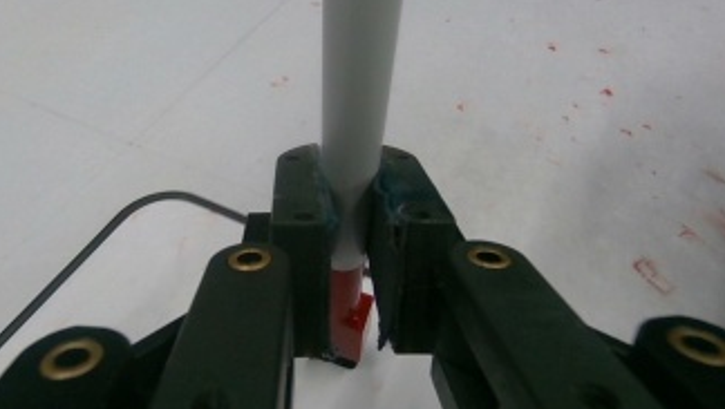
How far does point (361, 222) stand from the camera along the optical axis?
102 mm

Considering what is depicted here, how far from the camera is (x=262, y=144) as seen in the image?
0.634ft

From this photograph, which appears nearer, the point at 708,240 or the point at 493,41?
the point at 708,240

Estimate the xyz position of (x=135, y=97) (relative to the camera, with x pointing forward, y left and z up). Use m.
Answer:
(0.204, 0.099, 0.047)

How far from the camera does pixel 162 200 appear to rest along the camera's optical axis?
163 mm

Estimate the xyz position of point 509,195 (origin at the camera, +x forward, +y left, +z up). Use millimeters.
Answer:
(189, -55, 3)

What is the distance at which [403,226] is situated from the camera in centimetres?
8.3

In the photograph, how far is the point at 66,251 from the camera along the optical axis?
0.150m

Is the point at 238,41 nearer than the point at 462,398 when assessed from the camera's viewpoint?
No

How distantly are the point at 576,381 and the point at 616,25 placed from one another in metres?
0.279

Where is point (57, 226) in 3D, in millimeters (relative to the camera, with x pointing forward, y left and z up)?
(156, 105, -8)

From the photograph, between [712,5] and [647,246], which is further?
[712,5]

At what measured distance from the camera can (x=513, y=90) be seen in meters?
0.233

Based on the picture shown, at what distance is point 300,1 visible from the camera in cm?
27.0

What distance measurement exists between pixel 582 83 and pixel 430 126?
85 mm

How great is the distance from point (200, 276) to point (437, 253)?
0.294 ft

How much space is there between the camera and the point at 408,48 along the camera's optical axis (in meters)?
0.248

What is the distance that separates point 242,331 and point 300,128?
0.490 feet

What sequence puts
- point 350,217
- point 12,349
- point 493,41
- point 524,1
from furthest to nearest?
point 524,1 > point 493,41 > point 12,349 > point 350,217

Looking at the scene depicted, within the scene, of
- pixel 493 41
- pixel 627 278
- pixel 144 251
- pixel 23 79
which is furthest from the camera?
pixel 493 41

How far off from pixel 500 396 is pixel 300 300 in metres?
0.036

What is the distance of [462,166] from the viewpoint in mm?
197

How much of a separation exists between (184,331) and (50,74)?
0.670 ft
